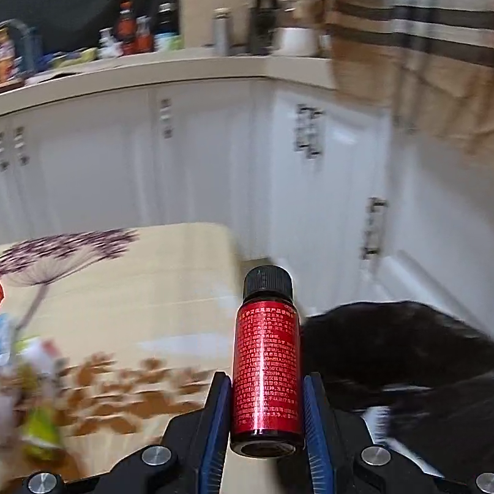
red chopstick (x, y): Can't see any red chopstick
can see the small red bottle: Yes
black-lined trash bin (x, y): (439, 361)
